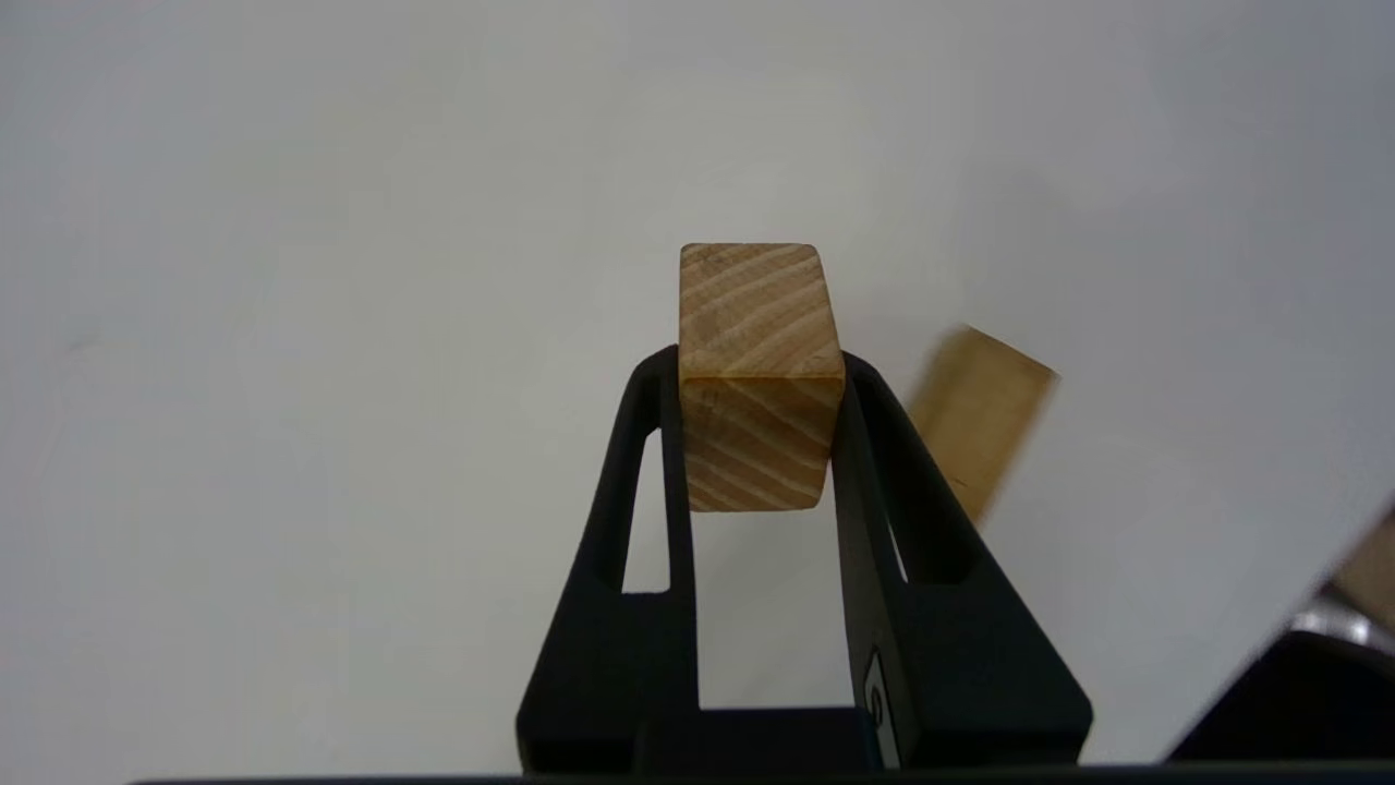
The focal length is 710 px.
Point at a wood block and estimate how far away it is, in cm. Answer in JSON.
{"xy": [761, 370], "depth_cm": 10.5}
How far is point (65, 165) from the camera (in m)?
0.279
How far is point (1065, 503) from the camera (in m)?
0.269
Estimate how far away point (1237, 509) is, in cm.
26.9
